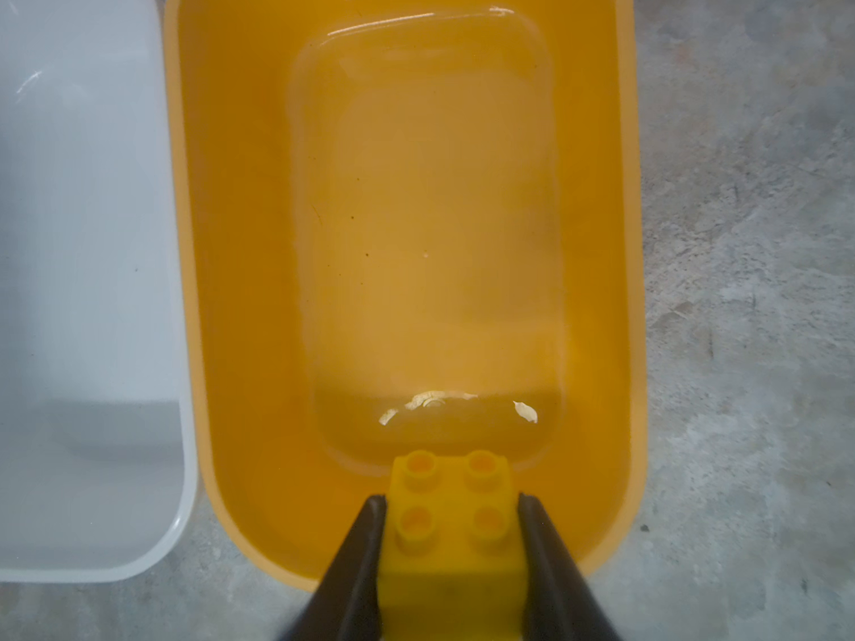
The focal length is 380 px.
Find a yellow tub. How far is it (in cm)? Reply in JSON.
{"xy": [403, 104], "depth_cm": 19.3}
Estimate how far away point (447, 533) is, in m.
0.070
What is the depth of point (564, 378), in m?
0.190
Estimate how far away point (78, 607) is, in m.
0.236
